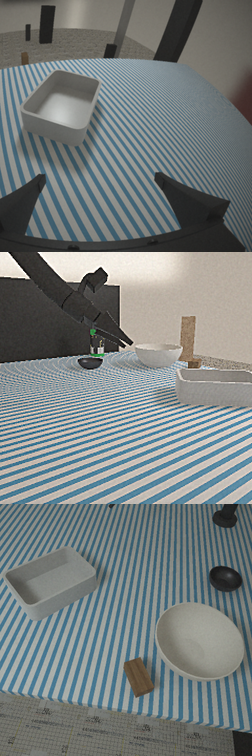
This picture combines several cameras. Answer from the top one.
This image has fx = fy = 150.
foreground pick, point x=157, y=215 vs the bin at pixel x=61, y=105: point x=157, y=215
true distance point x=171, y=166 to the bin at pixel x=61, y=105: 32 centimetres
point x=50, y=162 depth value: 25 centimetres
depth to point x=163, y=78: 75 centimetres
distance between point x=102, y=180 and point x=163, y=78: 63 centimetres
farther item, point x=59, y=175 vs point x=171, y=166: point x=171, y=166
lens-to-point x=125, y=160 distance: 33 centimetres
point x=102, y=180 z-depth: 27 centimetres
